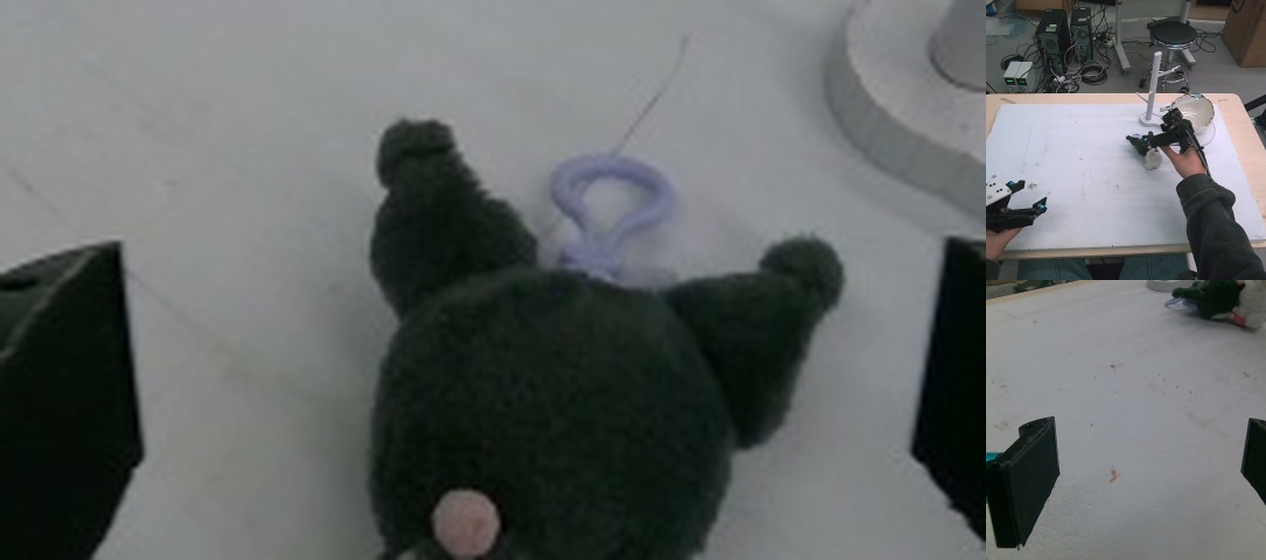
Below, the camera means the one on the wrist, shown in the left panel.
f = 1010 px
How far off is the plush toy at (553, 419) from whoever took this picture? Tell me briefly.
Around 0.154 m.
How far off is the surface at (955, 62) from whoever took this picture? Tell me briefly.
Around 0.227 m.
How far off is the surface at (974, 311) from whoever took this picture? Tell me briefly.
Around 0.098 m.
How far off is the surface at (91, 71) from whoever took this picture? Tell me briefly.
Around 0.255 m.
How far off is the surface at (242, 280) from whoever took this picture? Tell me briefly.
Around 0.225 m.
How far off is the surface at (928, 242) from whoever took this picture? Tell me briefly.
Around 0.226 m.
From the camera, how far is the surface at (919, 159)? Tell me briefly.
Approximately 0.227 m.
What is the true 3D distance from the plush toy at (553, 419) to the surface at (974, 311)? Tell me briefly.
About 0.069 m.
